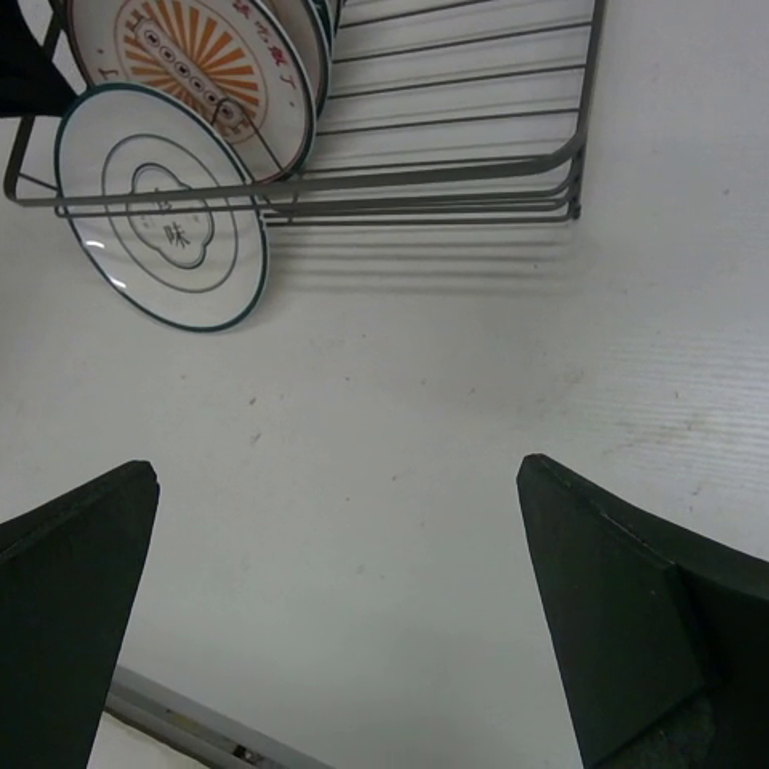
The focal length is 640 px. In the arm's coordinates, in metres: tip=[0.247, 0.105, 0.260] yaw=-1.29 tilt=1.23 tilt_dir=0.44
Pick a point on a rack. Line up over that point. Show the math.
Rack: pixel (422, 140)
Spot straight below the gripper: (530, 542)
Error right in the image ≈ -0.045 m
Error up in the image ≈ 0.276 m
Image right, in the arm's axes = (cos(yaw), sin(yaw)) = (cos(-1.29), sin(-1.29)) = (0.277, -0.961)
Image up, in the arm's axes = (-sin(yaw), cos(yaw)) = (0.961, 0.277)
Move = error right × image right + error up × image up = -0.045 × (0.277, -0.961) + 0.276 × (0.961, 0.277) = (0.253, 0.120) m
Goal = tip + move = (0.247, 0.105) + (0.253, 0.120) = (0.500, 0.225) m
Length of the move = √(0.253² + 0.120²) = 0.280 m
Lined up before moving (within 0.02 m)? 0.280 ≥ 0.02, so no
